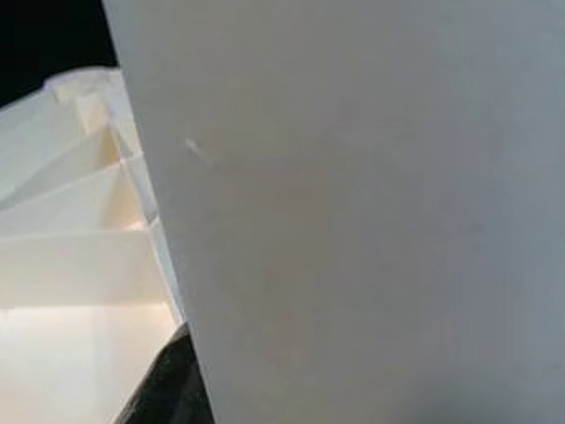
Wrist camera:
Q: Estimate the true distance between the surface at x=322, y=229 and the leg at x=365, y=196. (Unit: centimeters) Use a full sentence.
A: The estimated distance from the leg at x=365, y=196 to the surface at x=322, y=229 is 0.4cm.
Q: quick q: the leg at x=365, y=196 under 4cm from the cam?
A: no
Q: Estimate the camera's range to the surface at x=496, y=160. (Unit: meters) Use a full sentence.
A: The depth of the surface at x=496, y=160 is 0.052m.
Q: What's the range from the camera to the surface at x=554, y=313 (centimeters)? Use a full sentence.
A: The surface at x=554, y=313 appears at a camera distance of 5.4cm.
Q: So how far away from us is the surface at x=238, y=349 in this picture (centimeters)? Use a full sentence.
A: Along the camera's viewing axis, the surface at x=238, y=349 is 5.7cm out.
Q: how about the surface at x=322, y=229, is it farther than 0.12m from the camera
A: no
